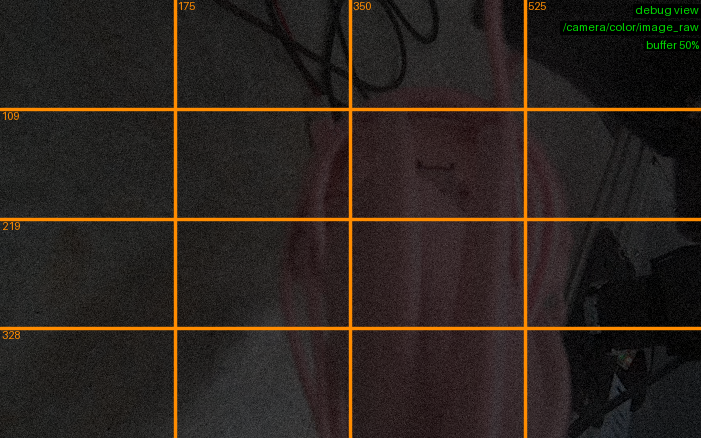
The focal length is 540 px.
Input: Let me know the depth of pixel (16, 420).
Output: around 25.3 cm
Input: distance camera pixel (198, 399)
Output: around 29.8 cm
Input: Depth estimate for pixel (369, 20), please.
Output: around 44.1 cm
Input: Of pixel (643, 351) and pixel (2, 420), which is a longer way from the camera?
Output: pixel (643, 351)
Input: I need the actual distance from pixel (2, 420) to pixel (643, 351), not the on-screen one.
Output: around 55.9 cm
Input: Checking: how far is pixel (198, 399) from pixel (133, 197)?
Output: around 10.4 cm
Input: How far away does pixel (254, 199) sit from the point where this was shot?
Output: around 34.2 cm
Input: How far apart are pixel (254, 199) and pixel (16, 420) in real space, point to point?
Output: around 15.2 cm
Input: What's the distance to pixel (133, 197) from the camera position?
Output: around 30.1 cm
